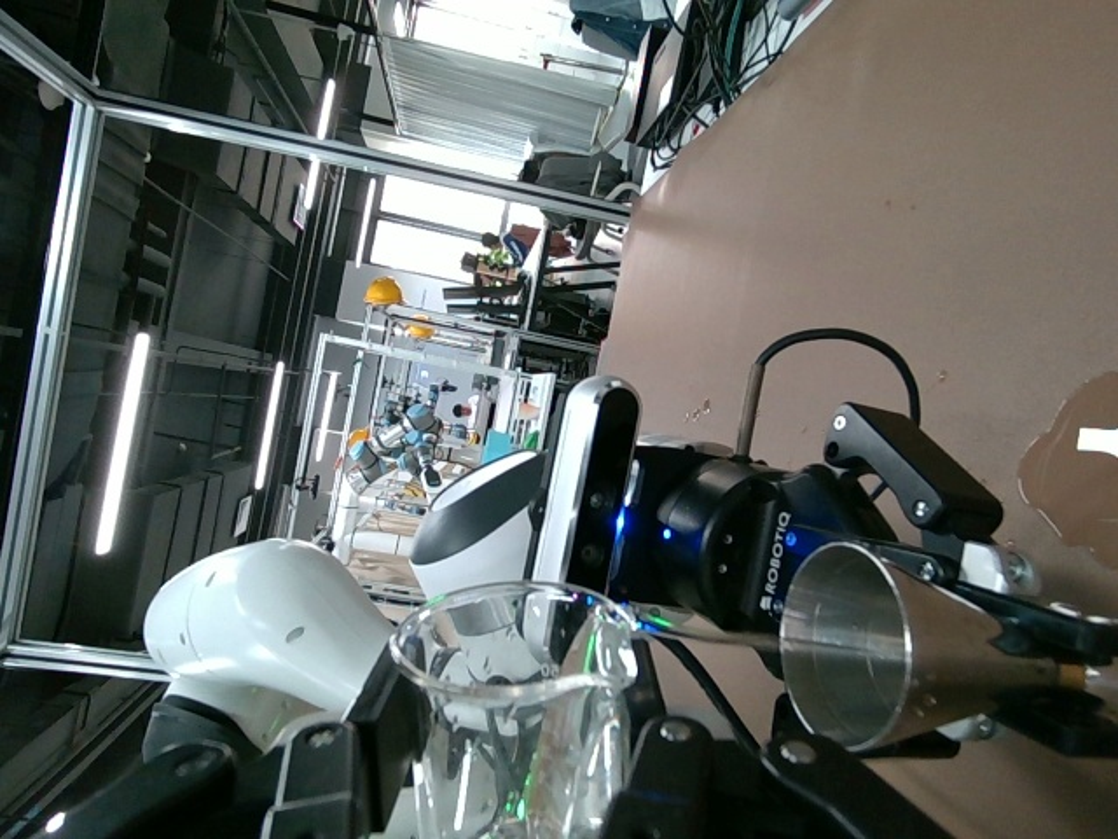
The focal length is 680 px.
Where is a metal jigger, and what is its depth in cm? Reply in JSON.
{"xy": [891, 659], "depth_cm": 16.2}
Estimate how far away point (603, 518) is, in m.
0.27
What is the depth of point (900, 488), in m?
0.21
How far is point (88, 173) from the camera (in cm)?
130.5
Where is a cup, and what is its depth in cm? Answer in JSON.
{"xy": [521, 668], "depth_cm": 16.5}
